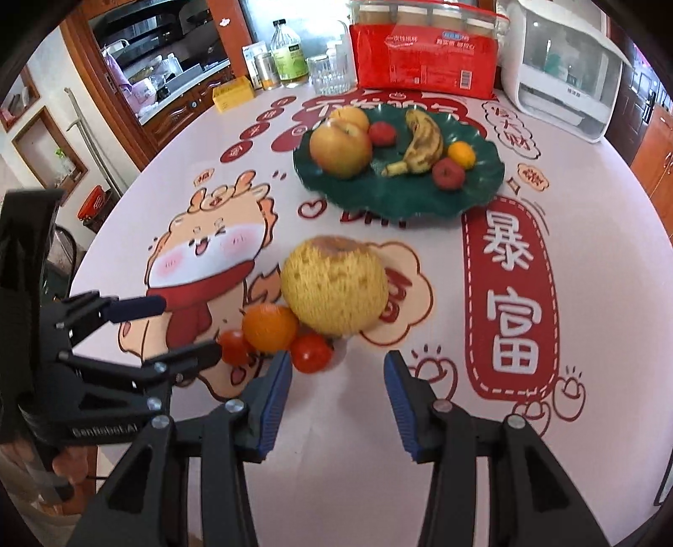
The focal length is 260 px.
Question: The spot at (381, 256) further away than the spot at (394, 354)? Answer yes or no.
Answer: Yes

Question: The spot at (311, 298) further away than the spot at (522, 152)? Answer yes or no.
Answer: No

Question: The spot at (204, 138) further away than the spot at (222, 418)? Answer yes or no.
Answer: Yes

Question: Has the spot at (364, 312) got more than 20 centimeters of space between it and the camera? Answer yes or no.
Answer: No

Question: How far are the spot at (522, 152) and the spot at (364, 312) from each other?
Answer: ~35.1 centimeters

Question: Quick check: how far is the spot at (394, 354) from the spot at (222, 418)?
Answer: ~7.9 centimeters

Question: Let me check the distance from the spot at (204, 138) to the spot at (381, 256).
Answer: ~46.6 centimeters

